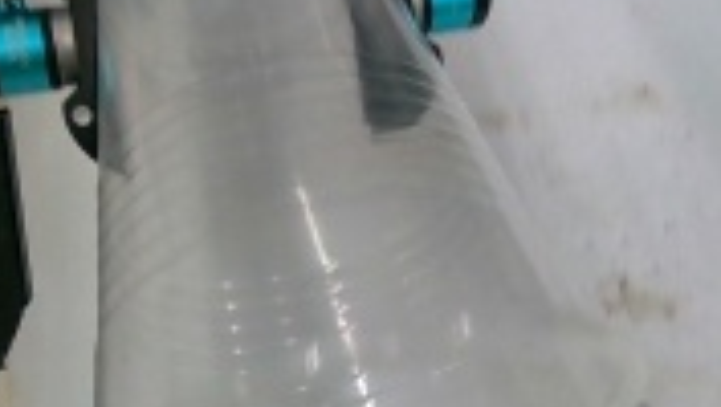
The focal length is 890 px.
Operator: The surface at <527, 189> — depth? Roughly is fine.
Robot: 28 cm.
Operator: The surface at <132, 38> — depth? Roughly is fine.
Robot: 13 cm.
Operator: The surface at <645, 278> — depth? Roughly is fine.
Robot: 27 cm.
Operator: The surface at <91, 291> — depth? Roughly is fine.
Robot: 25 cm.
Operator: The surface at <270, 103> — depth? Roughly is fine.
Robot: 11 cm.
Operator: The surface at <678, 352> — depth? Roughly is fine.
Robot: 25 cm.
Operator: From this vantage point, how far off is the surface at <604, 213>? Roughly is fine.
Robot: 28 cm.
